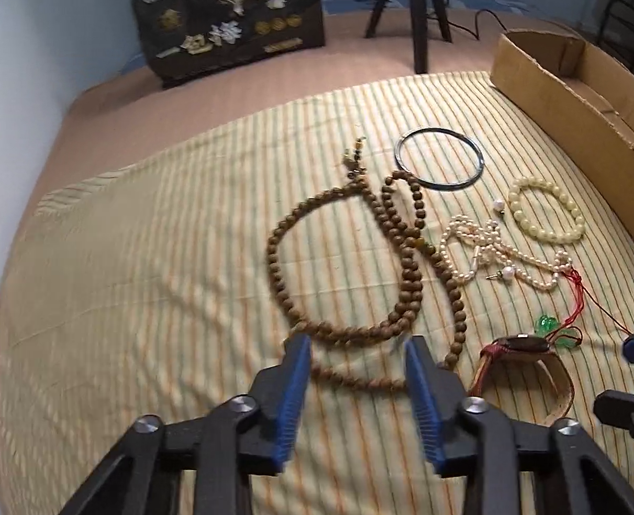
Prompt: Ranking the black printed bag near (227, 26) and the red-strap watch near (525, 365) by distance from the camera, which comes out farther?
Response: The black printed bag.

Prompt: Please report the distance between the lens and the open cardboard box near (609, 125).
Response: 14.2 centimetres.

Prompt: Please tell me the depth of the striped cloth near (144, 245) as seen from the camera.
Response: 22.5 centimetres.

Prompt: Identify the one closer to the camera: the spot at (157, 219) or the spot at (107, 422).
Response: The spot at (107, 422).

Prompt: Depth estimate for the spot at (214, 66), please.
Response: 35.2 centimetres.

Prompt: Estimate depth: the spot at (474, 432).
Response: 6.3 centimetres.

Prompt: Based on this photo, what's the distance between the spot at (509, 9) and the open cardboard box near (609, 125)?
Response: 58.4 centimetres.

